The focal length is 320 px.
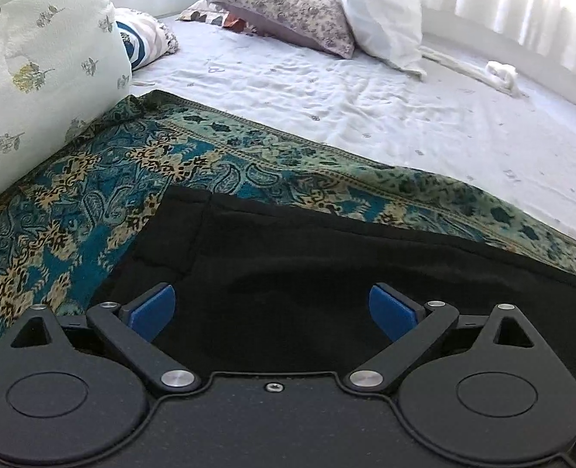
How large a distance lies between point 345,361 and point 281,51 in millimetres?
720

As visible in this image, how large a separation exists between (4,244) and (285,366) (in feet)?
1.035

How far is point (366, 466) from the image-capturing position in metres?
0.040

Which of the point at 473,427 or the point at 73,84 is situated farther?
the point at 73,84

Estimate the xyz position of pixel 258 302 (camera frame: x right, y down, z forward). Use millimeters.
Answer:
(-22, 51, 236)

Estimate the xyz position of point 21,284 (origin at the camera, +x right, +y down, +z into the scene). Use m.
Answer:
(-0.251, 0.055, 0.224)

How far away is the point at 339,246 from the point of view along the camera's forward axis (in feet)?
0.930

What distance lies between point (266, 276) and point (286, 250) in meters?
0.033

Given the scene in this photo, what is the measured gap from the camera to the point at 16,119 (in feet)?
0.854

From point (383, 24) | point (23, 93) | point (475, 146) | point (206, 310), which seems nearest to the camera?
point (206, 310)

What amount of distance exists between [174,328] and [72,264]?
0.124m

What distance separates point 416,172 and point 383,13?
542 millimetres

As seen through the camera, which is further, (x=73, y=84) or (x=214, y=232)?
(x=73, y=84)

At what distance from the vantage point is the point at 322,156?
0.396 meters

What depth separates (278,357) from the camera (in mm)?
212

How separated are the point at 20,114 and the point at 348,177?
1.322 feet

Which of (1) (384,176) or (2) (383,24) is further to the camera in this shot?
(2) (383,24)

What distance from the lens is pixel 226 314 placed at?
0.230 metres

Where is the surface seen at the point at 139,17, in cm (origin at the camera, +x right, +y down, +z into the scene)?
(-36.7, -53.2, 60.1)

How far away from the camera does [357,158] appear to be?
401 millimetres

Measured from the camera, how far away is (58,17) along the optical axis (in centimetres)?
27.9

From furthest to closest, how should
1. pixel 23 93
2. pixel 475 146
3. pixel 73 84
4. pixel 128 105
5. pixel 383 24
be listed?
1. pixel 383 24
2. pixel 475 146
3. pixel 128 105
4. pixel 73 84
5. pixel 23 93

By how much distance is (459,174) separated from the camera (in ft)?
1.354
